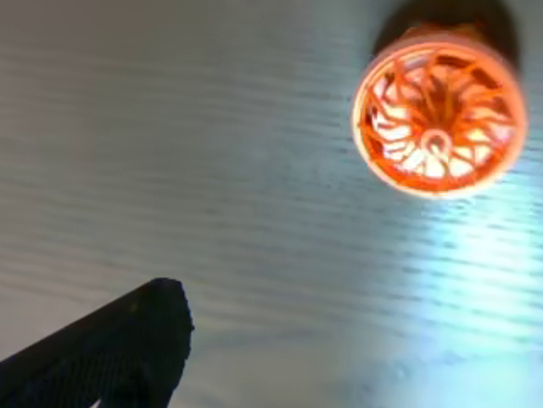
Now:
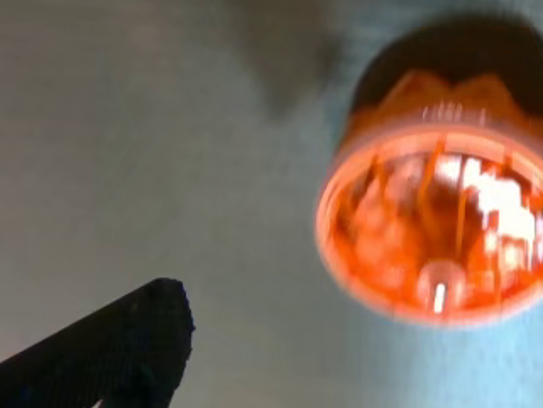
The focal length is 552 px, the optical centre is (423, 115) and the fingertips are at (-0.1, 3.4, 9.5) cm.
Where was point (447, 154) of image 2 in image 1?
[439, 63]
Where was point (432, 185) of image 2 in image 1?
[430, 84]
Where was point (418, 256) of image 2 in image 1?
[420, 131]
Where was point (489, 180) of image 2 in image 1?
[466, 81]
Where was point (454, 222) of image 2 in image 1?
[444, 107]
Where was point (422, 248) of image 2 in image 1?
[422, 125]
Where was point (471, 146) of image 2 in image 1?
[454, 57]
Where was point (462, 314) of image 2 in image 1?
[448, 181]
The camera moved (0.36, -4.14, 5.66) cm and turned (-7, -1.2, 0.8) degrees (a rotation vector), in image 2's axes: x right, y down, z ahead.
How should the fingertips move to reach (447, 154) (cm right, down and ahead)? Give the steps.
In image 1: (439, 63)
Lens distortion: small
With the camera's turn undone = (439, 63) rotated by (7, 1.2, -0.8) degrees = (450, -7)
Disparity in y = -7 − 154 = -161 px
Pixels from centre = -7 − 115 = -122 px
Depth = (focal length × move down − pixels from centre × move ahead) / disparity = (552 × (-4.14) − (-122) × 5.66) / (-161) = (-2285.28 − (-690.52)) / (-161) = -1594.76 / (-161) = 9.9 cm
Right of the camera = (x − centre x) × depth / focal length = (447 − 423) × 9.9 / 552 = 0.4 cm
Down from the camera = (y − centre y) × depth / focal length = (154 − 115) × 9.9 / 552 = 0.7 cm
From the fingertips = (right, down, depth) − fingertips = (0.4, 0.7, 9.9) − (-0.1, 3.4, 9.5) = (0.5, -2.7, 0.4) cm
Between the fingers? no
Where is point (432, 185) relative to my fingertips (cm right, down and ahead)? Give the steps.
In image 1: (430, 84)
Lens distortion: small
With the camera's turn undone = (430, 84) rotated by (7, 1.2, -0.8) degrees = (441, 15)
Disparity in y = 15 − 185 = -170 px
Pixels from centre = 15 − 115 = -100 px
Depth = (focal length × move down − pixels from centre × move ahead) / disparity = (552 × (-4.14) − (-100) × 5.66) / (-170) = (-2285.28 − (-566)) / (-170) = -1719.28 / (-170) = 10.1 cm
Right of the camera = (x − centre x) × depth / focal length = (432 − 423) × 10.1 / 552 = 0.2 cm
Down from the camera = (y − centre y) × depth / focal length = (185 − 115) × 10.1 / 552 = 1.3 cm
From the fingertips = (right, down, depth) − fingertips = (0.2, 1.3, 10.1) − (-0.1, 3.4, 9.5) = (0.3, -2.1, 0.6) cm
Between the fingers? maybe
